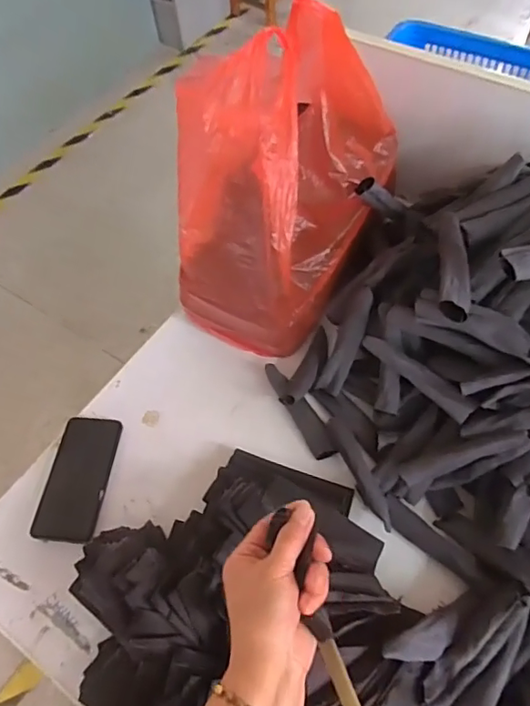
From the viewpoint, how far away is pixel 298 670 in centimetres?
37.7

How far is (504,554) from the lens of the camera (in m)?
0.573

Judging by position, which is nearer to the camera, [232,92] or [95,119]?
[232,92]

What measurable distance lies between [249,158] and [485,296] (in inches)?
12.71

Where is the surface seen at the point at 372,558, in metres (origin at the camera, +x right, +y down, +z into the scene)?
(0.126, 0.239, 0.616)

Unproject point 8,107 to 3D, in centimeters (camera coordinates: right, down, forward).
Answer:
(-105.6, -101.1, 220.7)

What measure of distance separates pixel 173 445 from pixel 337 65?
1.713 feet

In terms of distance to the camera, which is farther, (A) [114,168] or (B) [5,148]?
(A) [114,168]

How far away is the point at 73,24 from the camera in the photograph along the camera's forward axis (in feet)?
7.332

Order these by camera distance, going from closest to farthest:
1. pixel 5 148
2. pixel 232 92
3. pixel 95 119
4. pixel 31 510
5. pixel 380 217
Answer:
1. pixel 232 92
2. pixel 31 510
3. pixel 380 217
4. pixel 5 148
5. pixel 95 119

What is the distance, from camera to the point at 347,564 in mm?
611

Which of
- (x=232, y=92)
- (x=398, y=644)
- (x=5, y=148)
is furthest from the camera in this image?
(x=5, y=148)

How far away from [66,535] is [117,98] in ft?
7.762

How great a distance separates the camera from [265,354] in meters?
0.767

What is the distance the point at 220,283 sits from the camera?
0.719 m

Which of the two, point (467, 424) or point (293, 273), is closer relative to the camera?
point (467, 424)

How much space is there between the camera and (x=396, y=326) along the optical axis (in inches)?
26.35

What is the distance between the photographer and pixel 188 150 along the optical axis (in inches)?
25.21

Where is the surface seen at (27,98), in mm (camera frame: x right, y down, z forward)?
(-980, -1051, 2213)

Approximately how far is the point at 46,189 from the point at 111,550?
2203 millimetres

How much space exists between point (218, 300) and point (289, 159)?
0.712 ft

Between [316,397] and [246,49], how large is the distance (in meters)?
0.431

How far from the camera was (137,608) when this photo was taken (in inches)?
21.25
